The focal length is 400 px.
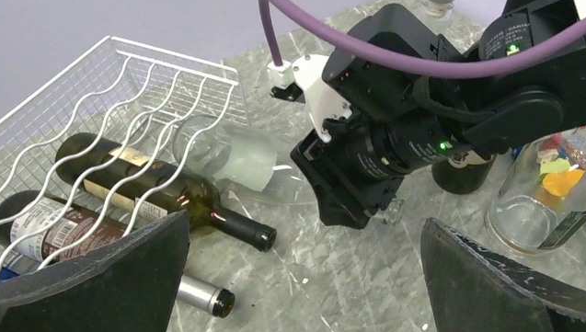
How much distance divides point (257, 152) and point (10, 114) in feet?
0.907

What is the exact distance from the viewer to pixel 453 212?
1.662ft

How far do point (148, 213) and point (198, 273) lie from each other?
0.092 metres

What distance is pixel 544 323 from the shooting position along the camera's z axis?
0.067m

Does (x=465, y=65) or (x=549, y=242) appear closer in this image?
(x=465, y=65)

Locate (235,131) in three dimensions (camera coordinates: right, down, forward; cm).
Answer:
(-7.5, -4.6, 53.0)

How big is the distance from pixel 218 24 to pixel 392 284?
0.524 m

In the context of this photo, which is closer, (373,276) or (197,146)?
(373,276)

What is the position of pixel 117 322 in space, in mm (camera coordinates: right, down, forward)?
(-42, 37, 96)

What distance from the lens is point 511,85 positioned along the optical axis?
0.229 m

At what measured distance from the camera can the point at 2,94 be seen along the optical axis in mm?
598

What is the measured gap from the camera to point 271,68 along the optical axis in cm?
34.3

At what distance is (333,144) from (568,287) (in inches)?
10.78

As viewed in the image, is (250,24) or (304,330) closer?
(304,330)

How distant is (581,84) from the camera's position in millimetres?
213

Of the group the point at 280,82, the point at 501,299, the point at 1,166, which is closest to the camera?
the point at 501,299

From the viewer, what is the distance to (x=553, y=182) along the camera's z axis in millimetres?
365

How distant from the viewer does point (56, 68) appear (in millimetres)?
616

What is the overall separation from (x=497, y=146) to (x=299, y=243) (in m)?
0.297

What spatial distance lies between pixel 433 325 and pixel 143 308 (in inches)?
15.31

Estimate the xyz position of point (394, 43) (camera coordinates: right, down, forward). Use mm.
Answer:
(62, -75, 240)

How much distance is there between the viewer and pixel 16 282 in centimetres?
8.5

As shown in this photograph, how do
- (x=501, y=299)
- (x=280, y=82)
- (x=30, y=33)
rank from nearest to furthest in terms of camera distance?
(x=501, y=299) → (x=280, y=82) → (x=30, y=33)
